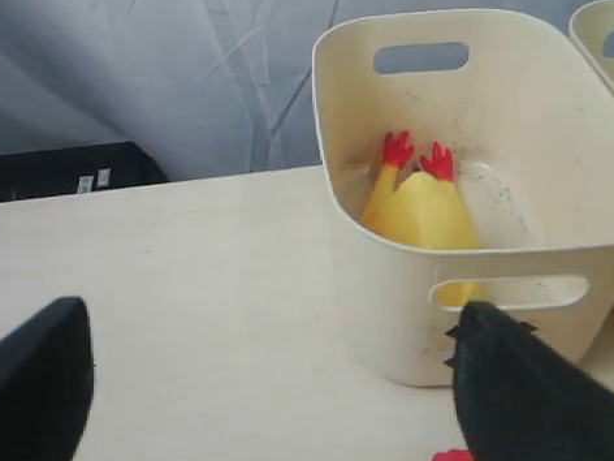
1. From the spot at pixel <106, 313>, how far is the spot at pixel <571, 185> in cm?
34.4 cm
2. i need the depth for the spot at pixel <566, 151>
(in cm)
45.8 cm
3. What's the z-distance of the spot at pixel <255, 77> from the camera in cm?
68.7 cm
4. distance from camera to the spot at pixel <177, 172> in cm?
83.8 cm
